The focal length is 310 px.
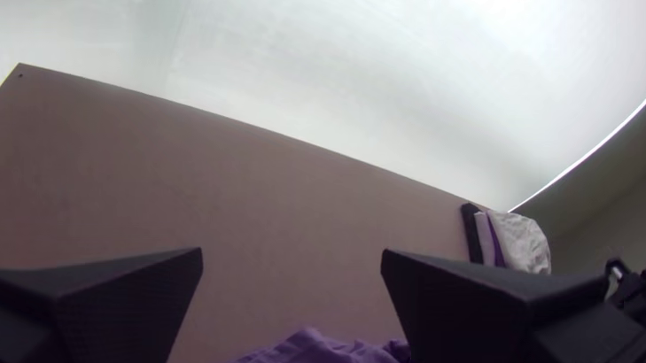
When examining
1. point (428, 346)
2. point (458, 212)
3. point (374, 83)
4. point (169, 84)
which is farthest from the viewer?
point (458, 212)

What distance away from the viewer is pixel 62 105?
0.906 ft

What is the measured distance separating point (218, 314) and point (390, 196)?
35.6 centimetres

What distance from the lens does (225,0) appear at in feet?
1.263

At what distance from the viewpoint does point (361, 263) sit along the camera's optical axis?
0.416 metres

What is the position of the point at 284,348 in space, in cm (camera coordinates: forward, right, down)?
(29.1, -3.7, 17.9)

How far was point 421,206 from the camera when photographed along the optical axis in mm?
571

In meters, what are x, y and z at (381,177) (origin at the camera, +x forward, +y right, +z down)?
(0.546, 0.106, -0.007)

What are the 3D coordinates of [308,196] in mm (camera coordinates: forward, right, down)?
(426, -20, 22)

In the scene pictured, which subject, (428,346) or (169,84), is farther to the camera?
(169,84)

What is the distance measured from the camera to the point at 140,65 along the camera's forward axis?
0.441 metres

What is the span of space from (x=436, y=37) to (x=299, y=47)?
24.7 cm

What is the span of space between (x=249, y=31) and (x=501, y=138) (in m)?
0.679

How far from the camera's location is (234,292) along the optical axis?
0.298 m

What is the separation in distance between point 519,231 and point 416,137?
0.329m

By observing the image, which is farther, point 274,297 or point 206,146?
point 206,146

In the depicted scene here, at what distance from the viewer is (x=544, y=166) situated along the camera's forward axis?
87.2 cm

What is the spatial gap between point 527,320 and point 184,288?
0.096 metres

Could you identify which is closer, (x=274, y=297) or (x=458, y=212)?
(x=274, y=297)

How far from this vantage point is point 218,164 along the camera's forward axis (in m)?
0.372

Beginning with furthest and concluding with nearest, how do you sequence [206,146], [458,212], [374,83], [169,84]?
[458,212] > [374,83] > [169,84] > [206,146]

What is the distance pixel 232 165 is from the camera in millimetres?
384
